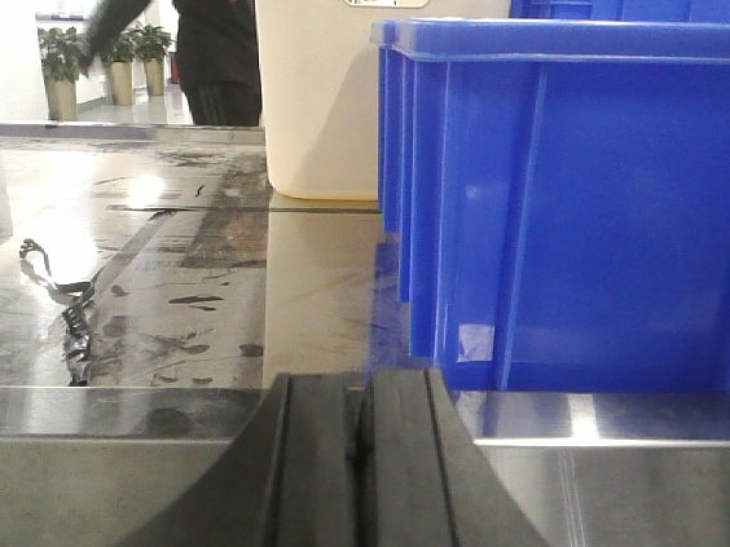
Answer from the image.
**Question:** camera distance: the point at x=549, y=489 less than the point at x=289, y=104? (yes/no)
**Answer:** Yes

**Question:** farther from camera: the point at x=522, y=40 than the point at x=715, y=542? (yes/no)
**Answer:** No

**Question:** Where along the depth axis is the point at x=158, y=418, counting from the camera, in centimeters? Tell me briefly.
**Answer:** About 25.6 cm from the camera.

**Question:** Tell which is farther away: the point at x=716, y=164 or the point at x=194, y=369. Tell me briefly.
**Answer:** My answer is the point at x=194, y=369.

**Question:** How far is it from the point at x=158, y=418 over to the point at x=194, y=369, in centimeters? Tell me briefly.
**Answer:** Roughly 7.0 cm.

